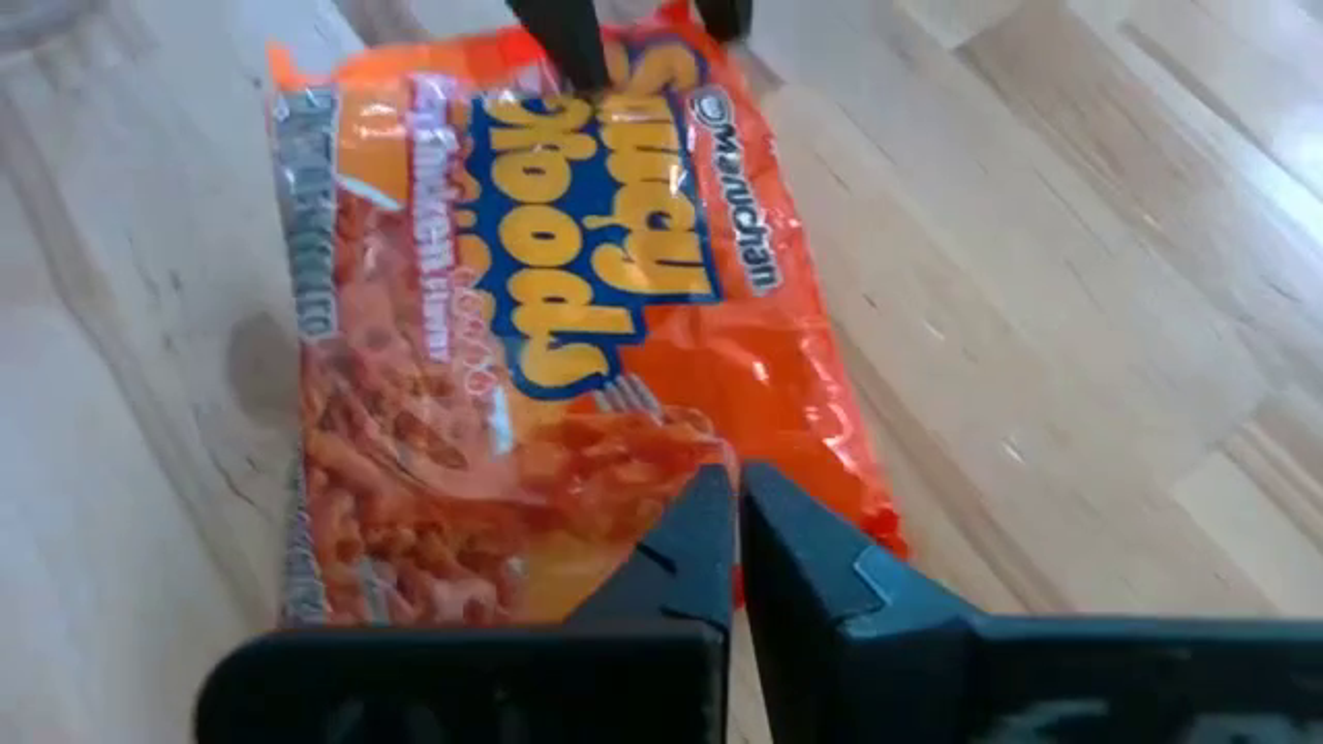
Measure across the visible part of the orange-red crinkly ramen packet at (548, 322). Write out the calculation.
True size ≈ 9.6 cm
Edge pixels: (300, 346), (817, 298)
Size in pixels = √((817 − 300)² + (346 − 298)²) = 519 px
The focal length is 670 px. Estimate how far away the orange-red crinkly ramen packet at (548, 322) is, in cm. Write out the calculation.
Depth = focal length × true size ÷ size in pixels = 670 × 9.6 ÷ 519 = 12.4 cm
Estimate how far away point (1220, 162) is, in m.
0.176
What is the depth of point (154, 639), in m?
0.144
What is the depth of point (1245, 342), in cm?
16.1
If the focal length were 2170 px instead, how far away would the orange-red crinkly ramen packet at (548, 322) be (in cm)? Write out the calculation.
Depth = focal length × true size ÷ size in pixels = 2170 × 9.6 ÷ 519 = 40.1 cm
